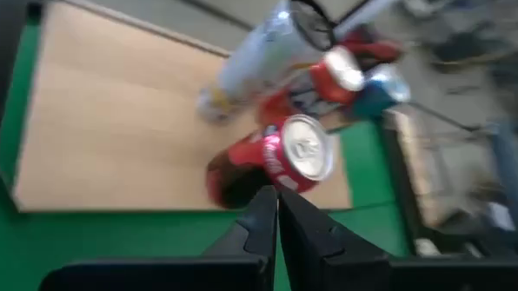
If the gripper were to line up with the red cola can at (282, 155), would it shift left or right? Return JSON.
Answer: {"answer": "right"}
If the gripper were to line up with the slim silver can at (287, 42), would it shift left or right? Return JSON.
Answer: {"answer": "right"}
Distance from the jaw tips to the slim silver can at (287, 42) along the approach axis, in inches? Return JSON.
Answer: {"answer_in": 5.0}
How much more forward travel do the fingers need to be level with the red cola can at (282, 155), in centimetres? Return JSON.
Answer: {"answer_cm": 9.5}
